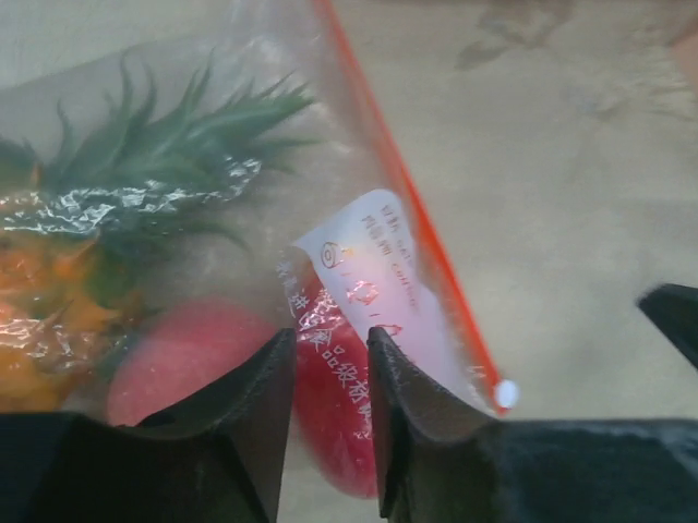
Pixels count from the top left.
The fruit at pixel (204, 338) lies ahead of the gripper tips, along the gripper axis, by 5 millimeters.
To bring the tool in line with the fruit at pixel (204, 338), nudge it left.
